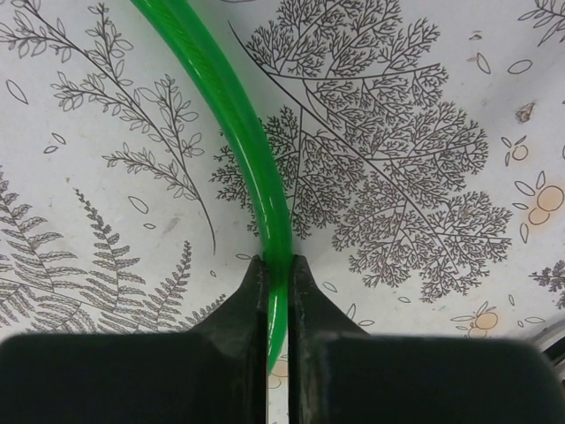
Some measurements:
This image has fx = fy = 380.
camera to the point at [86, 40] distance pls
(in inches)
4.5

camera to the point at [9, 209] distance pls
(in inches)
5.5

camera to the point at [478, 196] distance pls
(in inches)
5.6

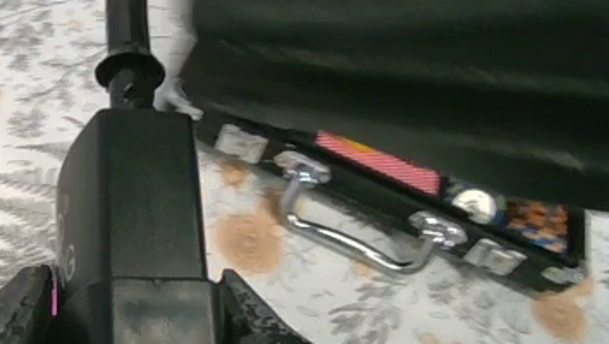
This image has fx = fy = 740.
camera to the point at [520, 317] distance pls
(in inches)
21.0

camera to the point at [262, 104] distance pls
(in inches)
5.0

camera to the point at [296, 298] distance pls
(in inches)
18.6

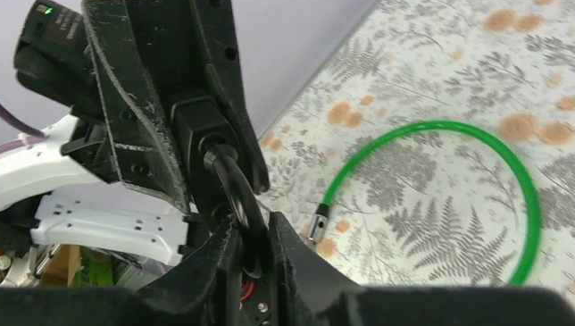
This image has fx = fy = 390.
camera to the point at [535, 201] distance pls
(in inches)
16.6

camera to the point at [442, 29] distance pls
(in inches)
24.7

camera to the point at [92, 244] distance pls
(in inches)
19.4

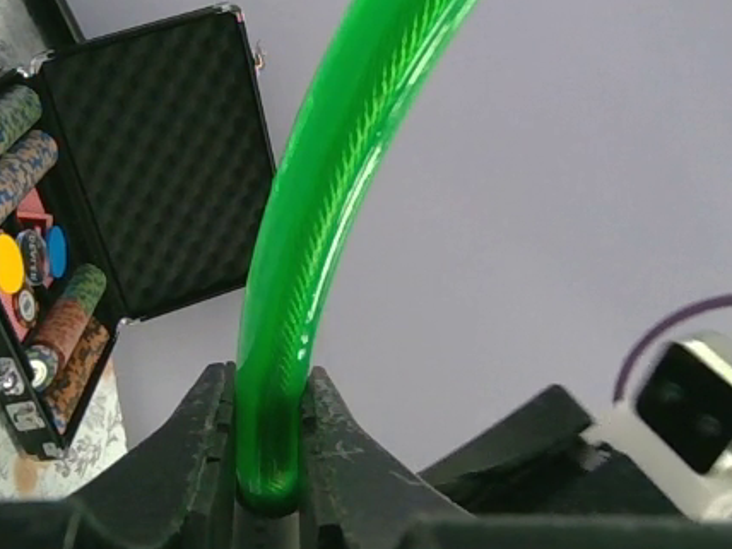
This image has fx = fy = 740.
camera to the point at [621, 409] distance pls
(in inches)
12.5

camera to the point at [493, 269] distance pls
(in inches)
33.8

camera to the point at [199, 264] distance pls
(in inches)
31.6

